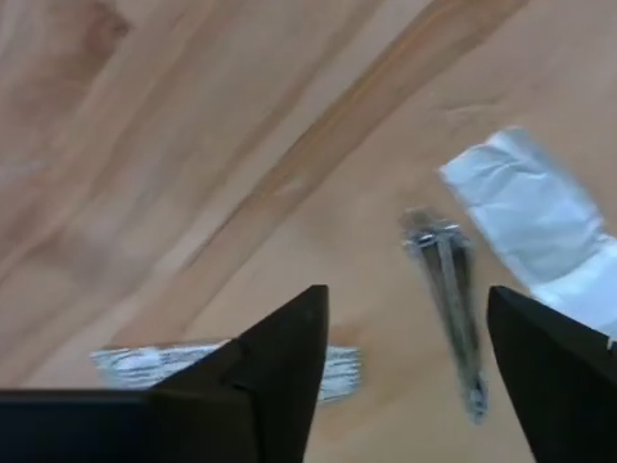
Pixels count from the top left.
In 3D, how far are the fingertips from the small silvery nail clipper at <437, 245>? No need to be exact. 2 centimeters.
